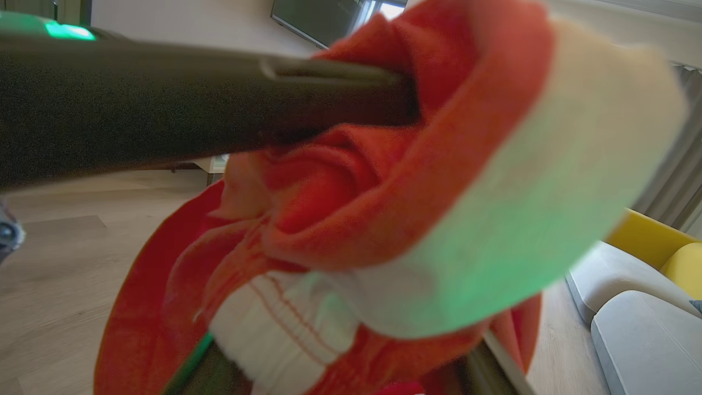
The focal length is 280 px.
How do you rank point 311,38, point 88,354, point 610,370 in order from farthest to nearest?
point 311,38, point 610,370, point 88,354

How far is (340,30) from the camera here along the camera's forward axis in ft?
5.999

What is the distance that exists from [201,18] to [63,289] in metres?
1.215

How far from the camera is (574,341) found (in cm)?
132.0

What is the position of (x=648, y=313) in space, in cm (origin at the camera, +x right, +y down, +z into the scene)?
(111.9, 43.5, 102.4)

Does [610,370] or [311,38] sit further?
[311,38]

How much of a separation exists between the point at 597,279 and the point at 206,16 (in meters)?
2.322

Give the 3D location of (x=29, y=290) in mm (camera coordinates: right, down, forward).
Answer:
(-736, 213, 596)

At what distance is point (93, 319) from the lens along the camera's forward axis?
0.604 m

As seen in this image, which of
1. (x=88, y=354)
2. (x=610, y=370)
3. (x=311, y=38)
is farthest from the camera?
(x=311, y=38)

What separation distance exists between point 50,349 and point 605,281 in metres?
2.086

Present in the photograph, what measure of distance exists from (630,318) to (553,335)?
33.0cm

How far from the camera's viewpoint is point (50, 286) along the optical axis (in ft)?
2.069

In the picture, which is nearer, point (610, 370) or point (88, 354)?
point (88, 354)

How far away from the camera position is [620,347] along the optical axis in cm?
102.5

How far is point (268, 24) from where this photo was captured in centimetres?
150.0

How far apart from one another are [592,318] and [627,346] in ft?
1.447

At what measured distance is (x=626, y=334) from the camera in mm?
1034

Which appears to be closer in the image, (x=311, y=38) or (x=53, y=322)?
(x=53, y=322)

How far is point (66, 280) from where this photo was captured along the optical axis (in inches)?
25.96

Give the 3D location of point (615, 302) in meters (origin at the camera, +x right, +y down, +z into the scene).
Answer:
(1.167, 0.462, 1.220)

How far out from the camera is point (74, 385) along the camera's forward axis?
1.570 feet

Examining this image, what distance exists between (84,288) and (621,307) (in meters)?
1.871
